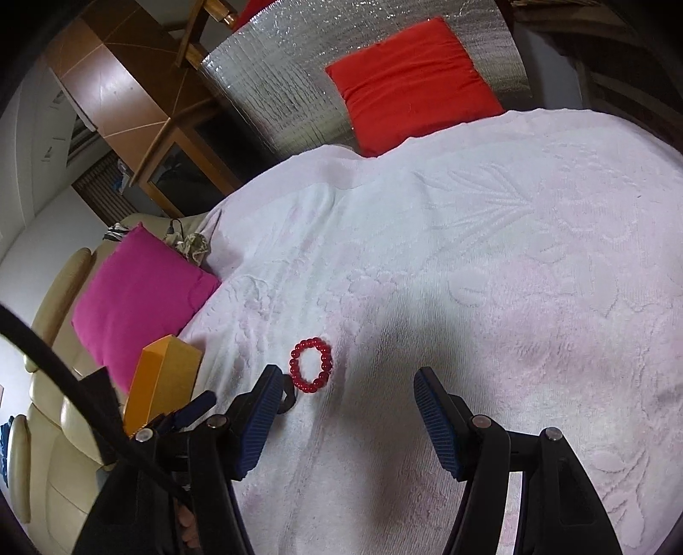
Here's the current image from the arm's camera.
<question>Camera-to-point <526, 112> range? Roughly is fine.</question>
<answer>Around 32 centimetres.</answer>
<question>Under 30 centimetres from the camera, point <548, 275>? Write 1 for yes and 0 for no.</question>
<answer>1</answer>
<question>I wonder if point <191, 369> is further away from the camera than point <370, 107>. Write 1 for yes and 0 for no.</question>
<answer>0</answer>
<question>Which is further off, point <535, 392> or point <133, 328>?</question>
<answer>Point <133, 328>.</answer>
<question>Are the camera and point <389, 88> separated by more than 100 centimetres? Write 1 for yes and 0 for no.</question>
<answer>0</answer>
